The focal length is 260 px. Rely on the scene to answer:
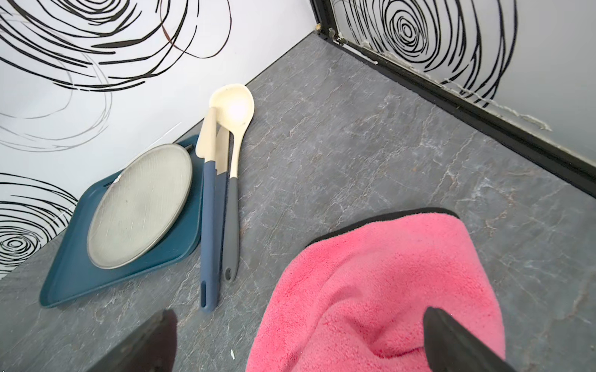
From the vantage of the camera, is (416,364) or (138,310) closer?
(416,364)

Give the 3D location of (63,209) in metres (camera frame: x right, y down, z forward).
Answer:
(-0.483, 0.044, 0.529)

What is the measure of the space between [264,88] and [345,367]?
418 millimetres

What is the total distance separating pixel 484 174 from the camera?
0.246 meters

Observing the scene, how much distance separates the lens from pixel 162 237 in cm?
35.7

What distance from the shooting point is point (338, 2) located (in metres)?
0.473

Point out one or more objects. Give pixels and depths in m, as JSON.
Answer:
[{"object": "cloth", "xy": [377, 285], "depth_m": 0.194}]

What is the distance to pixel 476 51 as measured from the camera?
28.7 cm

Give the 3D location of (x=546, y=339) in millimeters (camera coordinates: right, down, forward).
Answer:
(175, 100, 180)

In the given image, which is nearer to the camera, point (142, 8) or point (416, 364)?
point (416, 364)

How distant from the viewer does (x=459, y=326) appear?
0.258ft

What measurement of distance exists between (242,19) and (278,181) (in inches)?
12.31

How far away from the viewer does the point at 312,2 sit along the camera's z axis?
19.21 inches

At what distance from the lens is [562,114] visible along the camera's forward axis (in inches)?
9.77

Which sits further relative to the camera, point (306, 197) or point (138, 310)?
point (138, 310)

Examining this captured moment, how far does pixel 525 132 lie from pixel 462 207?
0.145 metres

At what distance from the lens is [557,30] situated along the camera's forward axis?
210 mm

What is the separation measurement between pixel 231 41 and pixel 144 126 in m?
0.231
